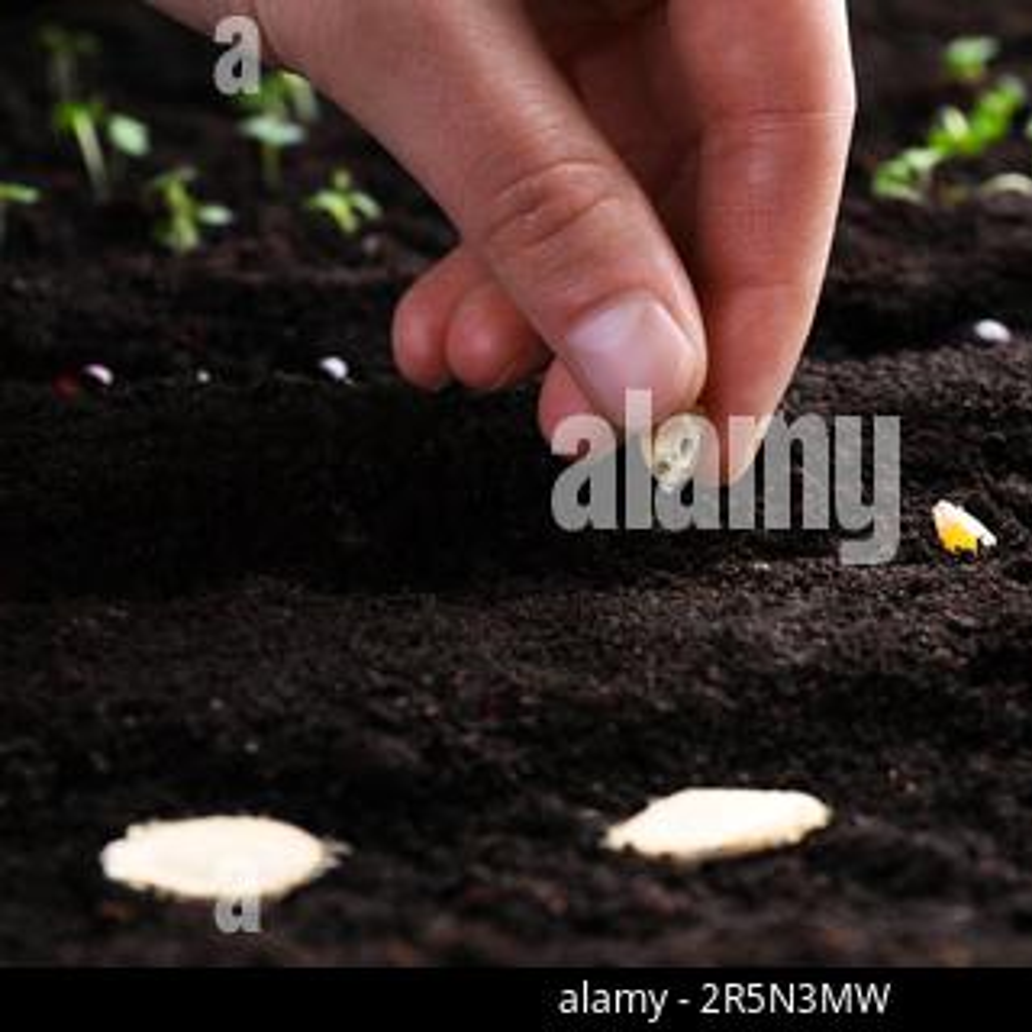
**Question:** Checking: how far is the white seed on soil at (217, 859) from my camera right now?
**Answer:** 0.286 m

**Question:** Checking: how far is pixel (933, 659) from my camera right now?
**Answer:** 0.313 m

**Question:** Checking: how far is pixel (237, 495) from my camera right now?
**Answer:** 0.345 m

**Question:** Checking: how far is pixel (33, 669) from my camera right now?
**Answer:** 0.311 m

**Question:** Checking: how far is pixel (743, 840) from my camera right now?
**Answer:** 0.289 m

